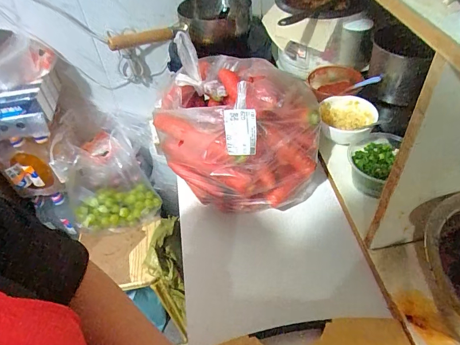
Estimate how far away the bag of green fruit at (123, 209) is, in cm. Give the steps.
Endpoints: (74, 214), (162, 201)
Actual span ≈ 28.2 cm
Span in pixels = √((162 − 74)² + (214 − 201)²) = 89 px
Focal length ≈ 350 px
Depth = focal length × actual span / span in pixels = 350 × 28.2 / 89 = 110.9 cm
